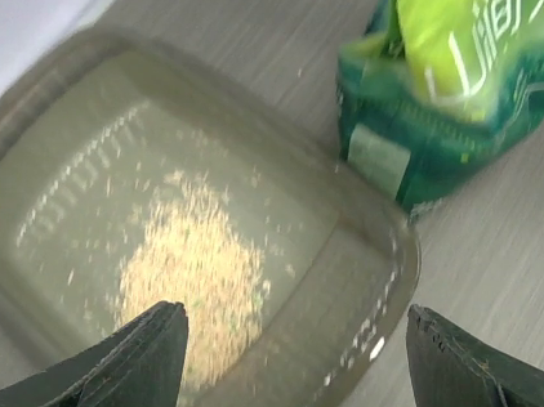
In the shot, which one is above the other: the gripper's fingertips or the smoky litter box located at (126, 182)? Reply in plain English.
In the shot, the smoky litter box located at (126, 182) is above the gripper's fingertips.

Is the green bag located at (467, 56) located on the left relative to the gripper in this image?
No

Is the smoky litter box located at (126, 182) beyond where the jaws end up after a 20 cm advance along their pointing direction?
Yes

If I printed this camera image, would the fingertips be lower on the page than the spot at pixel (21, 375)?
No.

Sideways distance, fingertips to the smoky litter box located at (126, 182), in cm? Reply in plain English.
Laterally, the smoky litter box located at (126, 182) lies away from the gripper tips by 16.5 cm to the left.

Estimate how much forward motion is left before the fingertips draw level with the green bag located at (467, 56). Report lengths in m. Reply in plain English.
To be level with the green bag located at (467, 56), the gripper must still advance 0.172 m.

